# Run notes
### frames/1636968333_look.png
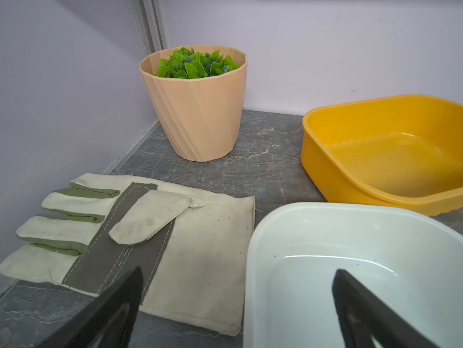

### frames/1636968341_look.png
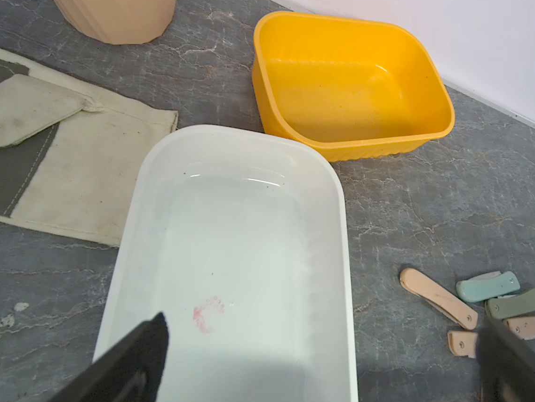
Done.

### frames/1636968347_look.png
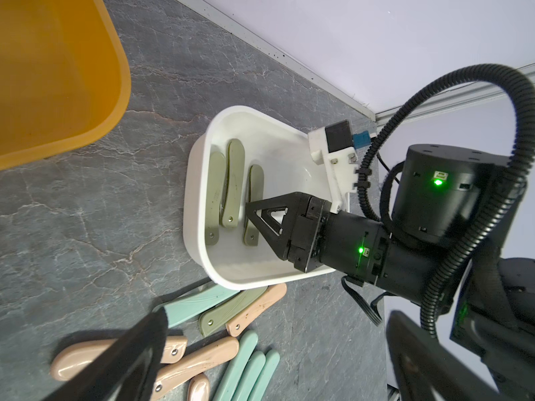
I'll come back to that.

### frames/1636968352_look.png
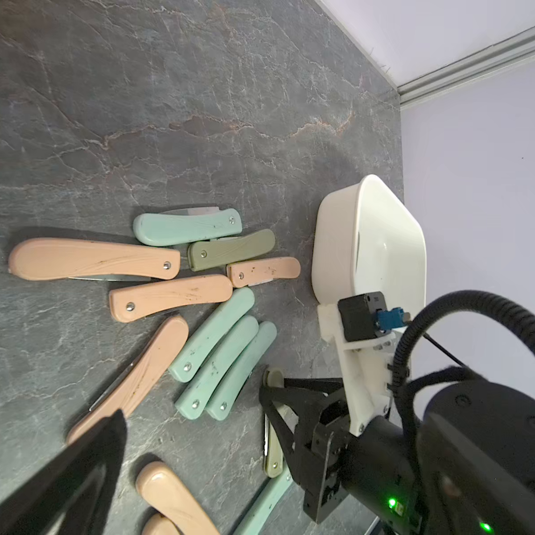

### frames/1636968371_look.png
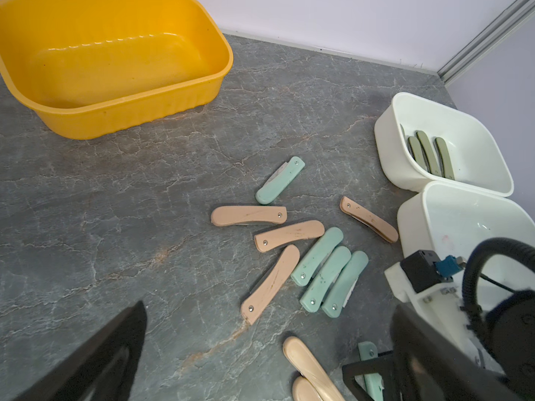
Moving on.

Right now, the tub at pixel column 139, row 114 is 27.9 centimeters from the gripper tips.
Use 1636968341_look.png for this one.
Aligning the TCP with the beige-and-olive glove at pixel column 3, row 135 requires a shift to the left.
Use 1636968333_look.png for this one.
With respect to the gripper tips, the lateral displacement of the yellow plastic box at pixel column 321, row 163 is 10.6 centimeters to the right.
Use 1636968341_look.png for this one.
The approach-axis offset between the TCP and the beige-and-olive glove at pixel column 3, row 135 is 16.8 centimeters.
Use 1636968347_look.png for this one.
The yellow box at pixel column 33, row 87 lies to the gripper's left.
